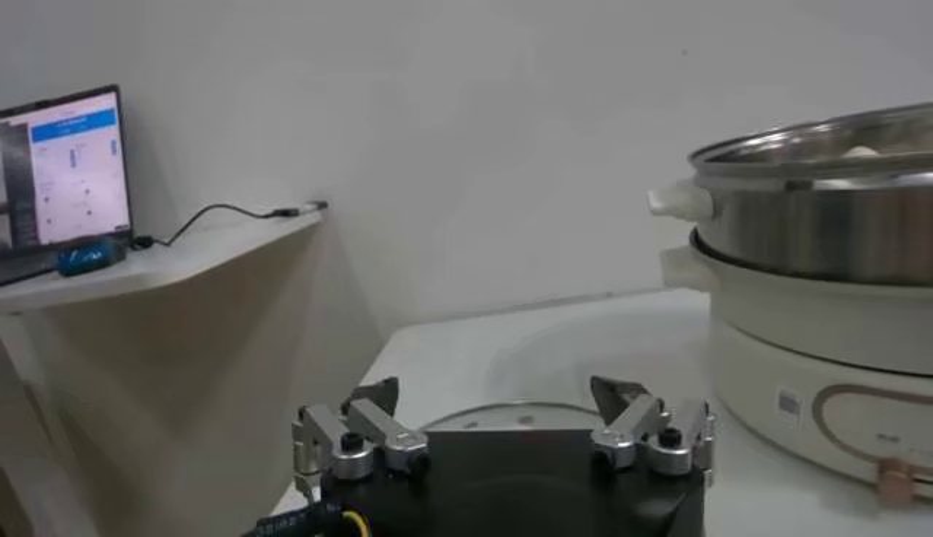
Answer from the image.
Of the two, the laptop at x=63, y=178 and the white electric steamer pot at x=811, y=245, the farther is the laptop.
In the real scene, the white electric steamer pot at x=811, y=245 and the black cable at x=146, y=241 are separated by 763 mm, point to point.
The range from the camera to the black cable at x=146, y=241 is 671 mm.
